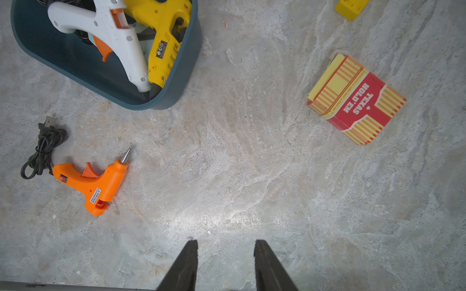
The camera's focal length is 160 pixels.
Q: From where the fingers are now, what move reaches the yellow gun at pixel (x=165, y=16)? Give all three directions. [cm] Answer in a sentence.
A: I'd say 7.7 cm left, 13.9 cm up and 18.8 cm forward.
Q: What forward distance along the gripper's pointing direction separates the fingertips from the yellow block at pixel (x=348, y=8), in cm? Answer in a sentence.
A: It's 20.4 cm.
Q: What is the Euclidean distance from the gripper fingertips to the orange gun at pixel (x=99, y=188), in cm? Answer in a sentence.
A: The gap is 27.7 cm.
Q: Side offset from my fingertips to the yellow block at pixel (x=348, y=8), in cm? Tell me briefly.
A: Around 15.5 cm right.
